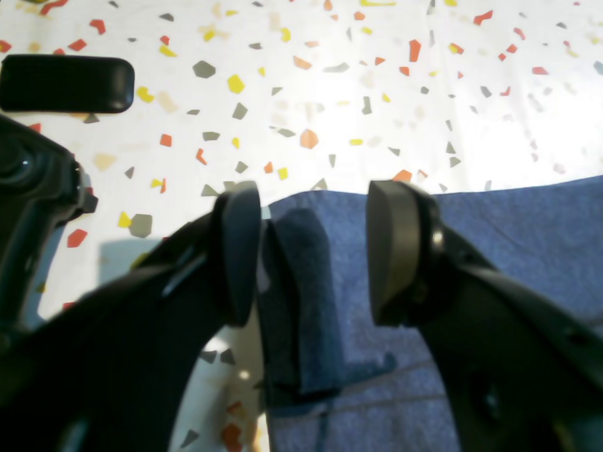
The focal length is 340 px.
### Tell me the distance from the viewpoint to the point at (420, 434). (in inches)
approx. 7 in

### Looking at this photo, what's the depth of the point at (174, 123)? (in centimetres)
approx. 22 cm

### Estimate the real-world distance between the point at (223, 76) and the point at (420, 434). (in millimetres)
approx. 242 mm

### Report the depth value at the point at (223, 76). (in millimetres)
approx. 227 mm

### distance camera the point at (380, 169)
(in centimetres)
approx. 22 cm

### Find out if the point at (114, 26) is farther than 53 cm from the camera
nope

